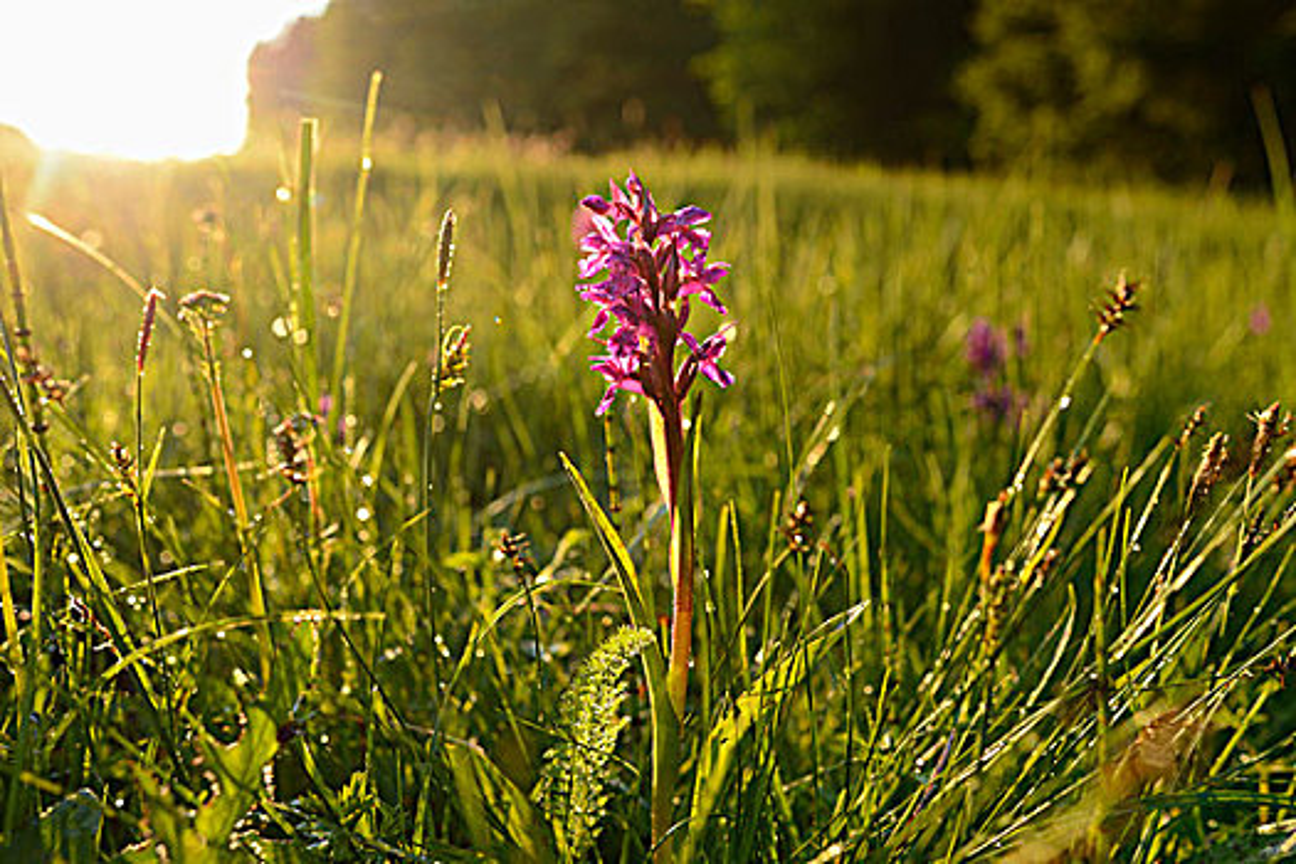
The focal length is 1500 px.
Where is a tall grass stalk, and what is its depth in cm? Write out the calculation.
Location: (354, 245)
Edges: (339, 415), (376, 72)
Apparent size = √((376 − 339)² + (415 − 72)²) = 345 px
True size ≈ 11.9 cm
Distance from the camera = focal length × true size / apparent size = 1500 × 11.9 / 345 = 51.7 cm
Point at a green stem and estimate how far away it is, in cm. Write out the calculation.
Location: (238, 502)
Edges: (203, 322), (267, 680)
Apparent size = √((267 − 203)² + (680 − 322)²) = 364 px
True size ≈ 10.6 cm
Distance from the camera = focal length × true size / apparent size = 1500 × 10.6 / 364 = 43.7 cm
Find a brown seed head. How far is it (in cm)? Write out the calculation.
Location: (146, 327)
Edges: (139, 373), (154, 290)
Apparent size = √((154 − 139)² + (373 − 290)²) = 84 px
True size ≈ 2.2 cm
Distance from the camera = focal length × true size / apparent size = 1500 × 2.2 / 84 = 39.3 cm
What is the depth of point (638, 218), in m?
0.378
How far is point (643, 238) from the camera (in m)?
0.377
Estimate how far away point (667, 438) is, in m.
0.376
